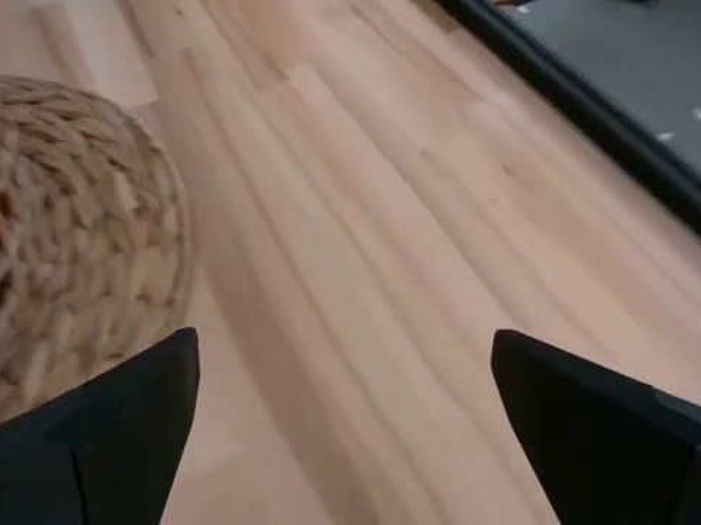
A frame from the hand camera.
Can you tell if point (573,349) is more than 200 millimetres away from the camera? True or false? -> true
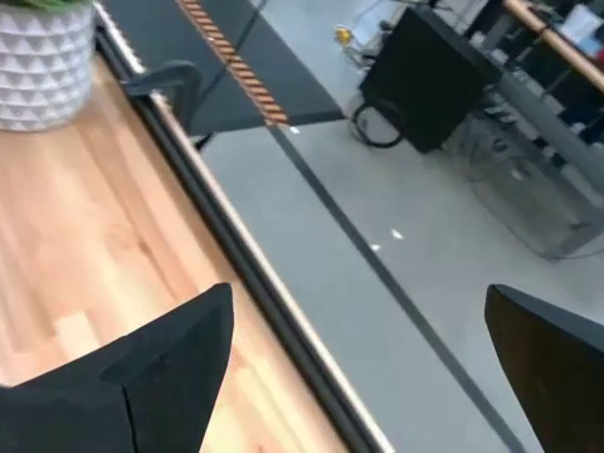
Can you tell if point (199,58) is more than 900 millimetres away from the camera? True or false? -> true
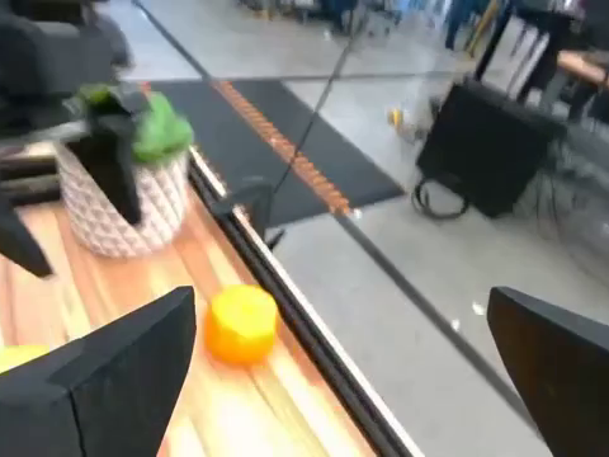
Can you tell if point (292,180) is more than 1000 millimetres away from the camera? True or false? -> true
